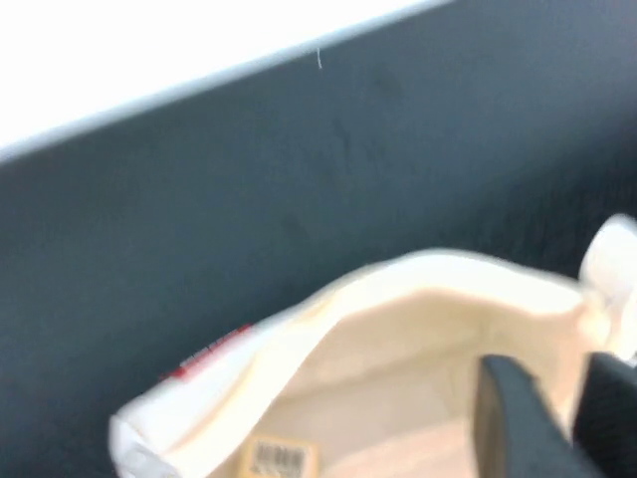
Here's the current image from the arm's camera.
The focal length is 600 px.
1. How far does the camera sit from pixel x=433, y=68?
388 mm
2. closer one? pixel x=406, y=21 / pixel x=319, y=147
pixel x=319, y=147
3. Is it more than 50 mm from the camera to pixel x=550, y=457? (Y/N)
Y
4. Say whether pixel x=438, y=29 sits closer to the lens than pixel x=306, y=419 does. (Y/N)
N
5. How much distance separates the camera from pixel x=25, y=199?
285 mm
